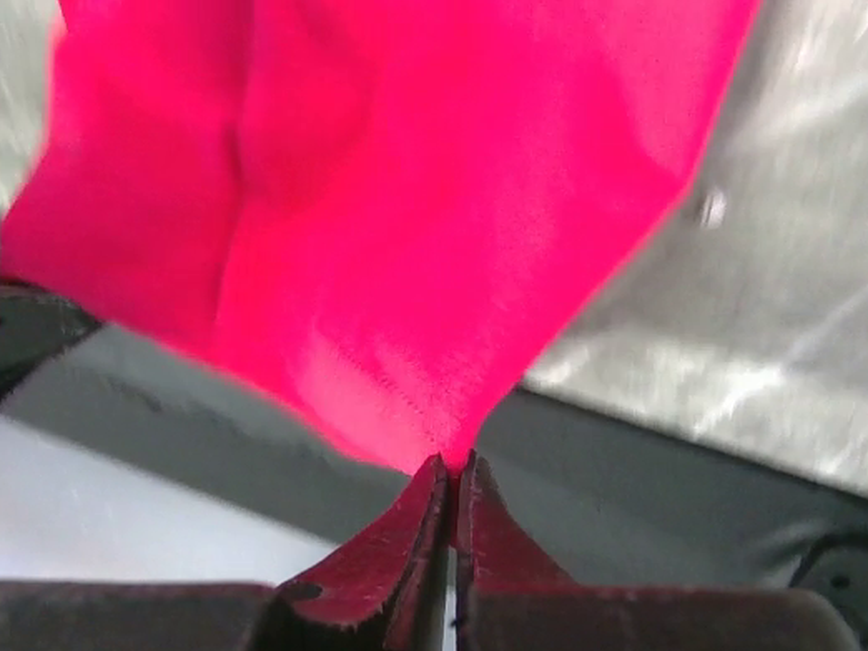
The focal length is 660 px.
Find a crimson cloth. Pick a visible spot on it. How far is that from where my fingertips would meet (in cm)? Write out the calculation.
Where the fingertips would meet: pixel (457, 473), depth ~ 14.9 cm
Crimson cloth: pixel (355, 203), depth ~ 18.1 cm
Forward = object depth - fingertip depth = 18.1 - 14.9 = 3.2 cm
Right of the fingertips ~ -2.9 cm
Down from the fingertips ~ -7.1 cm
Total distance = sqrt(forward**2 + right**2 + down**2) = sqrt(3.2**2 + (-2.9)**2 + (-7.1)**2) = 8.3 cm
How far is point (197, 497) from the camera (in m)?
0.322
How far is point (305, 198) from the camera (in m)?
0.186
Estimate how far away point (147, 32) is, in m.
0.177
